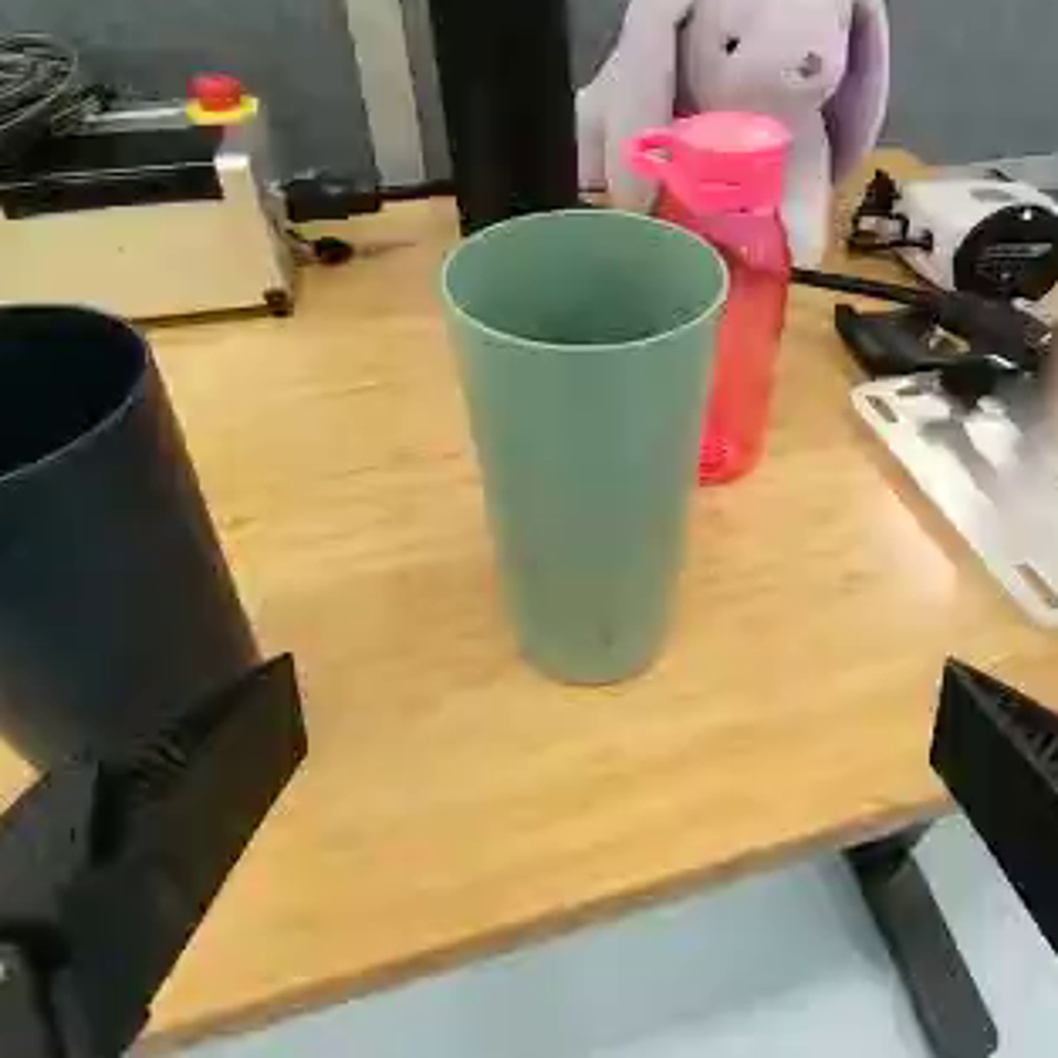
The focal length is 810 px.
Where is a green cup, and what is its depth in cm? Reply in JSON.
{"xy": [589, 478], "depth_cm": 24.6}
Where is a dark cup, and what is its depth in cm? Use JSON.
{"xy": [35, 518], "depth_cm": 18.1}
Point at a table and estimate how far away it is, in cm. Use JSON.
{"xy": [390, 799], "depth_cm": 29.5}
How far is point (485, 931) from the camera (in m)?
0.262
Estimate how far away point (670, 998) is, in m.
0.858
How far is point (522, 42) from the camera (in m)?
0.401
